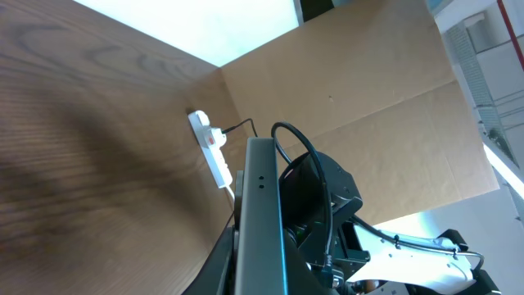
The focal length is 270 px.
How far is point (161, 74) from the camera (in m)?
0.636
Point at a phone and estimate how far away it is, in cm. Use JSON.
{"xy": [261, 204], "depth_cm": 8.7}
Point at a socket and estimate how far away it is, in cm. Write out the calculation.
Pixel: (211, 149)
Edges: (200, 111), (230, 182)
Apparent span = √((230 − 200)² + (182 − 111)²) = 77 px
True span ≈ 20.2 cm
Distance from the camera = focal length × true span / apparent span = 270 × 20.2 / 77 = 70.8 cm
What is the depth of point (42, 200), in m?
0.286
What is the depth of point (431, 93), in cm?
91.7
